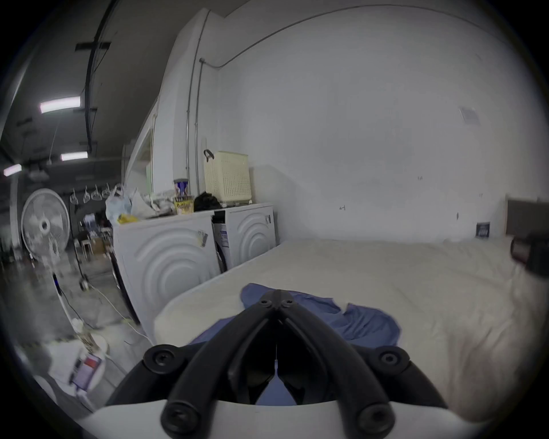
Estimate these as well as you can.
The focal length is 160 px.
**What's the range from the camera to the surface at [229, 218]?**
1.01 m

**i need the depth for the surface at [285, 108]**
1.37 m

**Is the surface at [250, 103] less than 0.7 m out from the lens? Return a boolean.**
false

**Tell me if the surface at [241, 260] is nearer to the camera than 0.45 m. Return a boolean.**
false

**Any idea how far the surface at [241, 260] is from the surface at [285, 108]?**
1.46 m

**does the surface at [369, 173] sit further than 0.6 m away from the lens
Return a boolean.**
true

